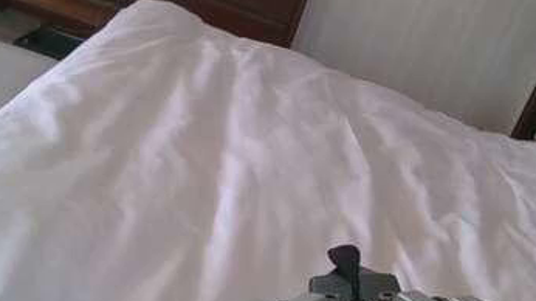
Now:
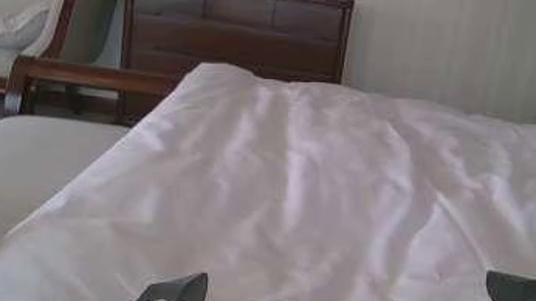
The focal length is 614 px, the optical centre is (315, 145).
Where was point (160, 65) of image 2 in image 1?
out of view
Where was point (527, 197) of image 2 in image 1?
[499, 263]
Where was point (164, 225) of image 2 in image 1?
[22, 297]
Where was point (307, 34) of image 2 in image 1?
out of view
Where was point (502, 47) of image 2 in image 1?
[466, 29]
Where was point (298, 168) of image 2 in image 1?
[233, 185]
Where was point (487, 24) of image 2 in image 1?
[456, 2]
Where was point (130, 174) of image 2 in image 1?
out of view
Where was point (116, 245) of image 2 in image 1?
out of view
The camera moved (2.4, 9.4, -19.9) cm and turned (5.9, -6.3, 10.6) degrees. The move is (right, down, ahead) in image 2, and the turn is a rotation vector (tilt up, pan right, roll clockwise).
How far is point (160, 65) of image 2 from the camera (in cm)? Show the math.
Match in image 1: out of view, so can't triangulate
Estimated depth ≈ 316.0 cm
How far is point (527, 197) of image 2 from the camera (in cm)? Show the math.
Match in image 1: (499, 263)
Lens distortion: small
Without the rotation = (499, 263) rotated by (-5.9, 6.3, -10.6) degrees = (607, 291)
Shift in y = 291 - 197 = 94 px
Pixels from centre = 291 - 145 = 146 px
Depth = (focal length * move down - pixels from centre * move ahead) / shift = (614 * 9.4 - 146 * (-19.9)) / 94 = (5771.6 - (-2905.4)) / 94 = 8677 / 94 = 92.3 cm
